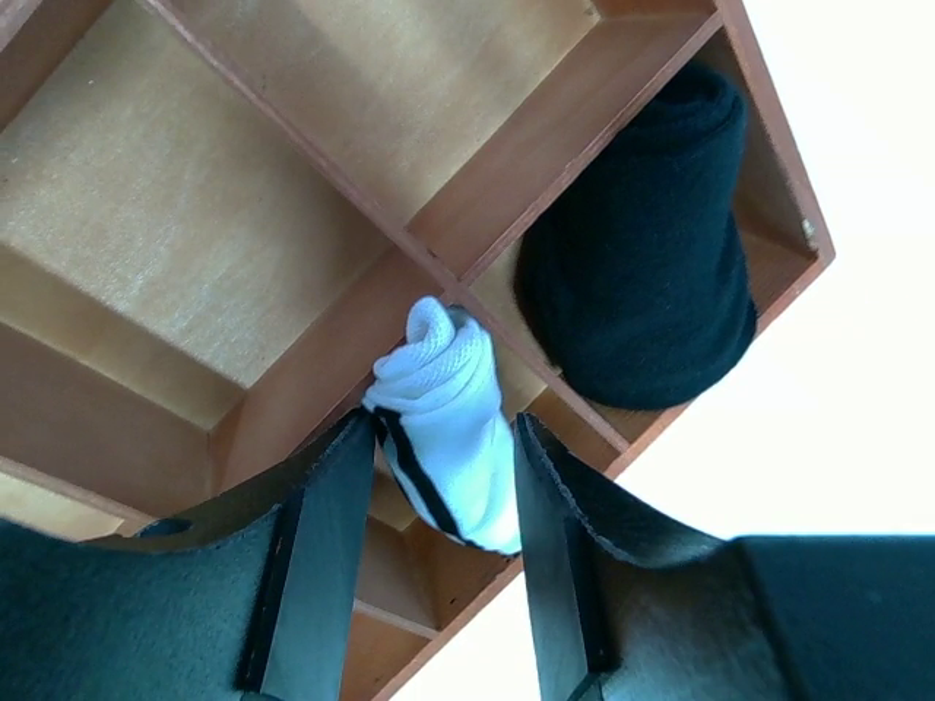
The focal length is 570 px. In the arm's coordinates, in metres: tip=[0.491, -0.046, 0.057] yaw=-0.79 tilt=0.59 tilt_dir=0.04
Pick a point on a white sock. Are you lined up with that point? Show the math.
White sock: at (436, 397)
Going straight down, the gripper lands at: (442, 422)
Error right in the image ~ -0.006 m
Error up in the image ~ 0.015 m
Image right, in the arm's axes = (cos(yaw), sin(yaw)) = (cos(-0.79), sin(-0.79)) = (0.704, -0.710)
Image up, in the arm's axes = (-sin(yaw), cos(yaw)) = (0.710, 0.704)
Move = error right * image right + error up * image up = -0.006 * (0.704, -0.710) + 0.015 * (0.710, 0.704) = (0.006, 0.015) m
Target = tip + move = (0.491, -0.046) + (0.006, 0.015) = (0.497, -0.031) m
Distance to move = sqrt(0.006**2 + 0.015**2) = 0.016 m
Lined up (within 0.02 m)? 0.016 < 0.02, so yes
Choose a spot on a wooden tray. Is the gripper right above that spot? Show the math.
Wooden tray: at (222, 244)
Going straight down, the gripper lands at: (442, 422)
Error right in the image ~ -0.045 m
Error up in the image ~ 0.042 m
Image right, in the arm's axes = (cos(yaw), sin(yaw)) = (cos(-0.79), sin(-0.79)) = (0.704, -0.710)
Image up, in the arm's axes = (-sin(yaw), cos(yaw)) = (0.710, 0.704)
Move = error right * image right + error up * image up = -0.045 * (0.704, -0.710) + 0.042 * (0.710, 0.704) = (-0.002, 0.062) m
Target = tip + move = (0.491, -0.046) + (-0.002, 0.062) = (0.489, 0.016) m
Distance to move = sqrt((-0.002)**2 + 0.062**2) = 0.062 m
Lined up (within 0.02 m)? 0.062 >= 0.02, so no
